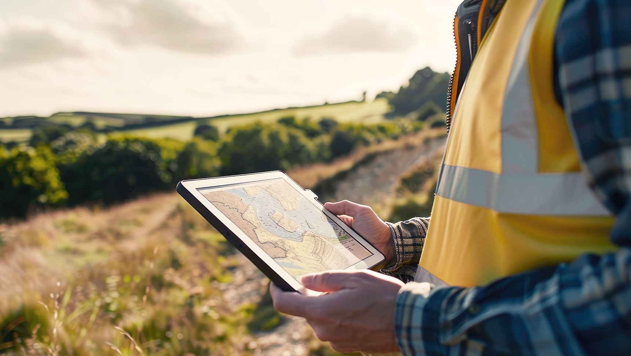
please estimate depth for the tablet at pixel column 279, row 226 roughly 0.554 meters
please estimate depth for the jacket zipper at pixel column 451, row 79 roughly 0.511 meters
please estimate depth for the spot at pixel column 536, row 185 roughly 0.320 meters
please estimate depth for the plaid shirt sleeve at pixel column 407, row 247 roughly 0.590 meters
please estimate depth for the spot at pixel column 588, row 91 roughly 0.285 meters
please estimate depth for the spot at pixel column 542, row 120 roughly 0.315 meters
